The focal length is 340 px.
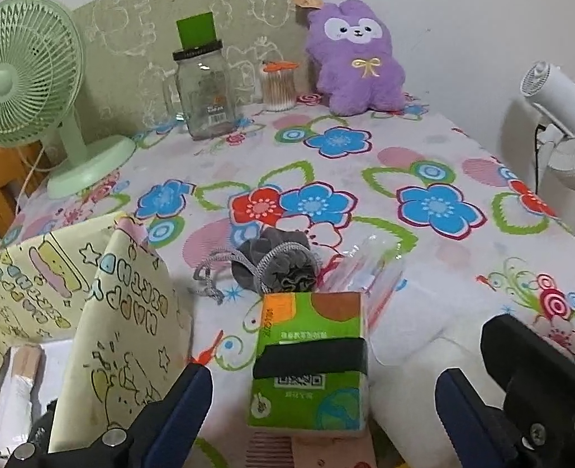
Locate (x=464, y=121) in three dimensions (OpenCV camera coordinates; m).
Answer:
(0.383, -0.262, 0.667)

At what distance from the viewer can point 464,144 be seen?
38.5 cm

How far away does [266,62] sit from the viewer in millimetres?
562

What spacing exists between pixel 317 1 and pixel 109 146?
419 mm

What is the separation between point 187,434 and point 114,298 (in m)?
0.072

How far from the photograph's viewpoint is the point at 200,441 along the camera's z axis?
16.1 centimetres

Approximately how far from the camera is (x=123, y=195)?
40.5 centimetres

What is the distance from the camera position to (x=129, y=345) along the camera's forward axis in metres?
0.134

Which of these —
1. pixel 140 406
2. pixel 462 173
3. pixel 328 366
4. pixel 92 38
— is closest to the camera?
pixel 140 406

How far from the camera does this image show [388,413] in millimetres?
133

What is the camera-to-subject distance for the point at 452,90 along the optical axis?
621 millimetres

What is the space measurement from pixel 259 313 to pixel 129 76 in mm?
534

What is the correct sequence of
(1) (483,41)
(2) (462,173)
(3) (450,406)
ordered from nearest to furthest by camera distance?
(3) (450,406)
(2) (462,173)
(1) (483,41)

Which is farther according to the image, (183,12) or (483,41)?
(483,41)

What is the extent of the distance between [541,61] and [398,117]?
1.193 feet

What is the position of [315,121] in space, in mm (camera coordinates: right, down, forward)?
(38, -163, 480)

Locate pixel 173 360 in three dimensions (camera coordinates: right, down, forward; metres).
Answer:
(-0.065, 0.068, 0.175)

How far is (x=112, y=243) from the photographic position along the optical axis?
147mm

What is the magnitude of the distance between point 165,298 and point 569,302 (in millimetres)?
276

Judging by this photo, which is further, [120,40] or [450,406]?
[120,40]

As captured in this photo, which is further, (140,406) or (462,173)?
(462,173)

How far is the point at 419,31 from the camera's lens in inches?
21.28

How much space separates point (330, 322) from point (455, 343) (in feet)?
0.213
